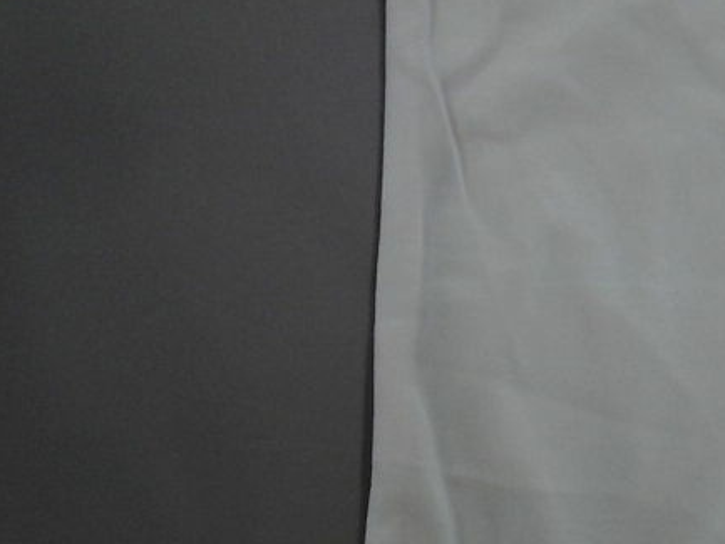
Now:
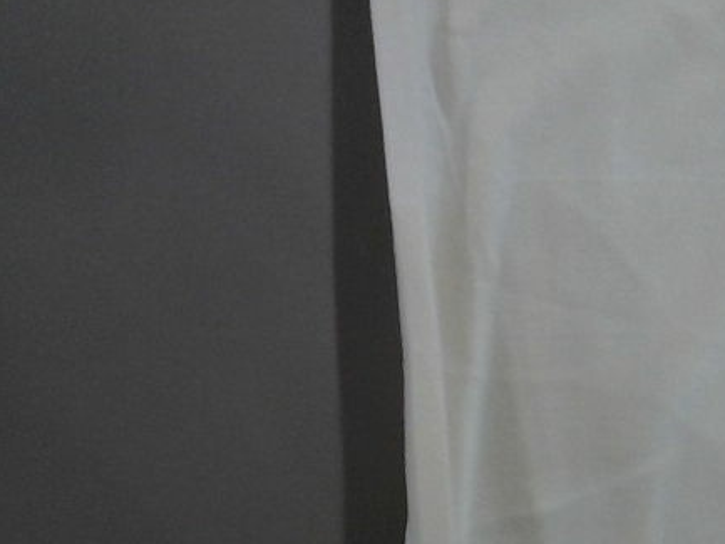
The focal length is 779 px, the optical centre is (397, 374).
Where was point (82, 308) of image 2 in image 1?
[111, 407]
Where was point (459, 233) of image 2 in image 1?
[496, 338]
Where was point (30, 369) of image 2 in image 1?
[56, 467]
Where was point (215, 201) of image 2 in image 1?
[249, 301]
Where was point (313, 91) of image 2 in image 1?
[352, 192]
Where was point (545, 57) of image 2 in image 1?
[587, 162]
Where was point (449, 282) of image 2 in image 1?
[484, 388]
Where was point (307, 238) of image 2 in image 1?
[340, 340]
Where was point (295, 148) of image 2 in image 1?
[331, 249]
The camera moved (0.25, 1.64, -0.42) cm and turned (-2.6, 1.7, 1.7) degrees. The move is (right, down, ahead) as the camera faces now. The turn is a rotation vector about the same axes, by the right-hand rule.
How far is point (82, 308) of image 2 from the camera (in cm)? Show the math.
Match in image 1: (111, 407)
Lens distortion: small
With the camera's turn undone = (111, 407) rotated by (2.6, -1.7, -1.7) degrees = (85, 381)
Disparity in y = 381 − 308 = 73 px
Pixels from centre = 381 − 374 = 7 px
Depth = (focal length × move down − pixels from centre × move ahead) ÷ disparity = (779 × 1.64 − 7 × (-0.42)) ÷ 73 = (1277.56 − (-2.94)) ÷ 73 = 1280.5 ÷ 73 = 17.5 cm
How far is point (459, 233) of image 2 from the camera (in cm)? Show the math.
Match in image 1: (496, 338)
Lens distortion: small
With the camera's turn undone = (496, 338) rotated by (2.6, -1.7, -1.7) degrees = (471, 300)
Disparity in y = 300 − 233 = 67 px
Pixels from centre = 300 − 374 = -74 px
Depth = (focal length × move down − pixels from centre × move ahead) ÷ disparity = (779 × 1.64 − (-74) × (-0.42)) ÷ 67 = (1277.56 − 31.08) ÷ 67 = 1246.48 ÷ 67 = 18.6 cm
